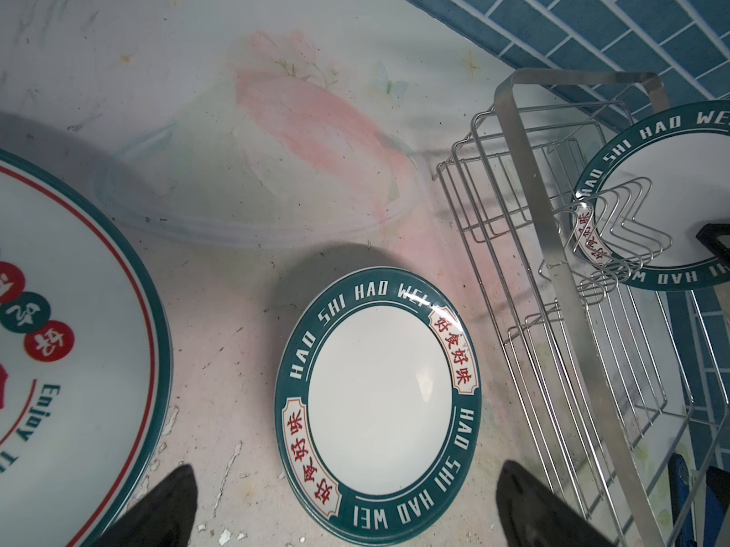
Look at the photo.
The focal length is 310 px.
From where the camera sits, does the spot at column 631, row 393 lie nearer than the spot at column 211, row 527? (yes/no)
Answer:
No.
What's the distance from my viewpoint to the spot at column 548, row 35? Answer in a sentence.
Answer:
It's about 46.4 cm away.
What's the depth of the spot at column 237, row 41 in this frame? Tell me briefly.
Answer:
Looks like 25.8 cm.
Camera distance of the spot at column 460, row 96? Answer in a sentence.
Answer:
That's 39.0 cm.
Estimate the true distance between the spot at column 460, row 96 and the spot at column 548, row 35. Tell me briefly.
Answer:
Roughly 18.7 cm.
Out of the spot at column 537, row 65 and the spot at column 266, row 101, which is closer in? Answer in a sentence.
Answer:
The spot at column 266, row 101 is closer.
